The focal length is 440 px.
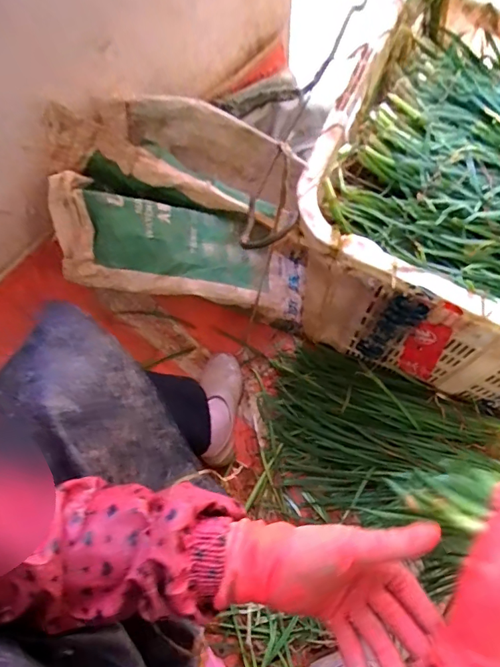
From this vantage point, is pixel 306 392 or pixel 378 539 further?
pixel 306 392

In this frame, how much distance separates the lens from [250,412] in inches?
33.03

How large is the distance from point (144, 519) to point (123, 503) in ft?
0.066

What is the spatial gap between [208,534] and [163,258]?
58.1 centimetres

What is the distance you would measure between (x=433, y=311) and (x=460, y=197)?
0.150 meters

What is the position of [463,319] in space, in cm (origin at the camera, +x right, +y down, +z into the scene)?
(28.8, -0.6, 59.0)

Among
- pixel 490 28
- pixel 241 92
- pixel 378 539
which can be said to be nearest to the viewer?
pixel 378 539

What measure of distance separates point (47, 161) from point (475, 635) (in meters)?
0.821

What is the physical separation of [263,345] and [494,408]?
43.8 centimetres

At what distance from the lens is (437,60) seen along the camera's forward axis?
734 millimetres

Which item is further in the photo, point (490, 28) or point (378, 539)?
point (490, 28)

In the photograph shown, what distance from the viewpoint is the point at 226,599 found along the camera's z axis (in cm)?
27.2

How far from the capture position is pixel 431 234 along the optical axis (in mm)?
620

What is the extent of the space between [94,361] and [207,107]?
503 mm

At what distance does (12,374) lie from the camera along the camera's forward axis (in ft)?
1.442

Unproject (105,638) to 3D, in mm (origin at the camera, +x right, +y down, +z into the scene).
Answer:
(-134, 281, 356)

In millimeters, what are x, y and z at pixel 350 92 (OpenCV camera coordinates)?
(136, -275, 663)

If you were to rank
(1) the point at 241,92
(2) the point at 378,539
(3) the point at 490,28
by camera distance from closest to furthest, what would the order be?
1. (2) the point at 378,539
2. (3) the point at 490,28
3. (1) the point at 241,92

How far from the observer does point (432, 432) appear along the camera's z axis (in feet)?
2.433

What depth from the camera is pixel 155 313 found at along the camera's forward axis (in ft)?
2.983

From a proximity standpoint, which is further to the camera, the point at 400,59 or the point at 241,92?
the point at 241,92

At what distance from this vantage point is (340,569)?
0.829 ft

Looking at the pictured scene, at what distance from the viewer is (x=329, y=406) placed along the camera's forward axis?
0.798 meters
